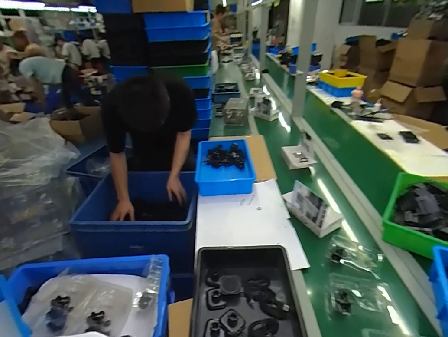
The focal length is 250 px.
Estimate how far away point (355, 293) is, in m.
0.69
